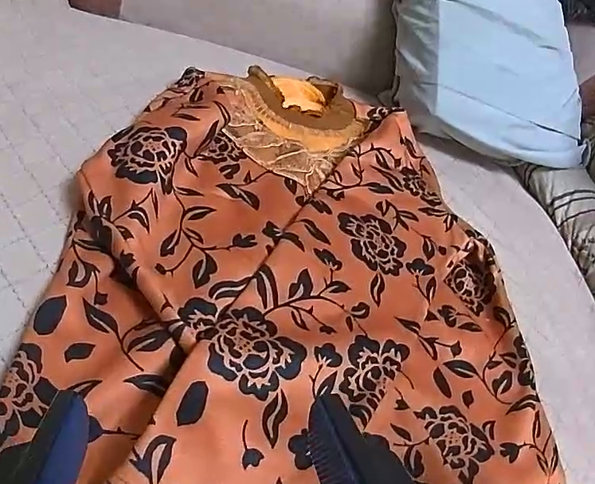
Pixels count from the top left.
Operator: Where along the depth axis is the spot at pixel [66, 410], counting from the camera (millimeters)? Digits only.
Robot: 96
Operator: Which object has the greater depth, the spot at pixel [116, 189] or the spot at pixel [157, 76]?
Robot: spot at pixel [157, 76]
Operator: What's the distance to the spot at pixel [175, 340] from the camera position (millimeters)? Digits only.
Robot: 270
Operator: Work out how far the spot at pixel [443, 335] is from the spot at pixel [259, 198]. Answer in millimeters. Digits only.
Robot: 190
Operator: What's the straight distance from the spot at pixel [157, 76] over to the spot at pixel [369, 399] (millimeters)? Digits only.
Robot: 440
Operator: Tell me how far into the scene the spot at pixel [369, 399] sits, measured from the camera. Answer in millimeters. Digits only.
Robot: 302
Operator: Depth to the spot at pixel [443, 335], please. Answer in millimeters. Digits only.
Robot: 384
